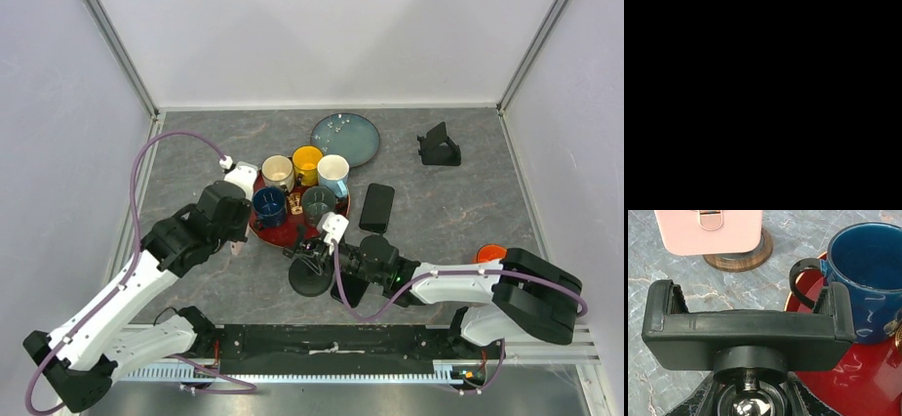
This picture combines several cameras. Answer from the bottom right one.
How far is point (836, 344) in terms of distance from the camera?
11.5cm

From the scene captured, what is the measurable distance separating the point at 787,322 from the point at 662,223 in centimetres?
14.6

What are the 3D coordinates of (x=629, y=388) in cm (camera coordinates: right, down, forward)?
(-13.3, 7.4, 30.3)

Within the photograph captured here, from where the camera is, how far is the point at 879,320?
0.283 meters

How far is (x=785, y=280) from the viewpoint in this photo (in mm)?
387

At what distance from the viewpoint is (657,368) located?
316 millimetres

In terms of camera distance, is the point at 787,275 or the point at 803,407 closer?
the point at 803,407

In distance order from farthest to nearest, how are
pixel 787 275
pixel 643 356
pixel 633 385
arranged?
pixel 787 275, pixel 643 356, pixel 633 385

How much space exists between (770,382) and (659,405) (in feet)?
0.693

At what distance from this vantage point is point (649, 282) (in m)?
0.394

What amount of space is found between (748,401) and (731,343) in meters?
0.021

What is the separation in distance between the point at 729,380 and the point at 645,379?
0.225 metres

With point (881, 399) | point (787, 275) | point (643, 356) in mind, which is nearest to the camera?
point (881, 399)

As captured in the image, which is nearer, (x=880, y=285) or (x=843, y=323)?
(x=843, y=323)

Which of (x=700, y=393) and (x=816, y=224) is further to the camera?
(x=816, y=224)

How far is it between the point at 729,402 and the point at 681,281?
12.18 inches

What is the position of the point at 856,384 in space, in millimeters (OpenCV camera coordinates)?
(85, 67, 295)

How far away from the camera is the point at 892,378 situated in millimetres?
297

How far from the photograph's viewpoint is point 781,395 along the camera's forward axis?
0.110 meters

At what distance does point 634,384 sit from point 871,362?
0.765 ft

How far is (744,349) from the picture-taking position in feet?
0.363

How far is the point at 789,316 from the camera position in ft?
0.372

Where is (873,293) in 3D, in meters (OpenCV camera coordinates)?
(0.086, -0.015, 0.255)
